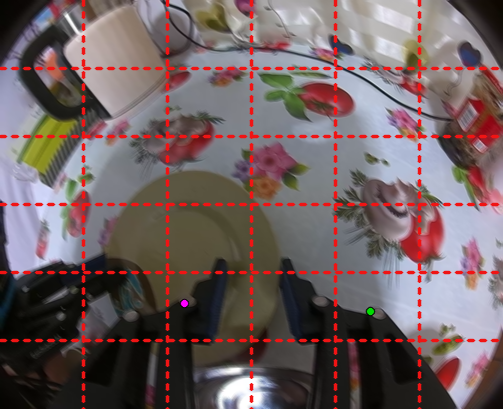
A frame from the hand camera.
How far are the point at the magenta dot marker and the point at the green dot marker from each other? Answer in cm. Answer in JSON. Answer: {"estimate_cm": 8.0}
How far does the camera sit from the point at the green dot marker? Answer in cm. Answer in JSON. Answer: {"estimate_cm": 6.3}
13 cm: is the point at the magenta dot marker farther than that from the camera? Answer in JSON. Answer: {"estimate": false}
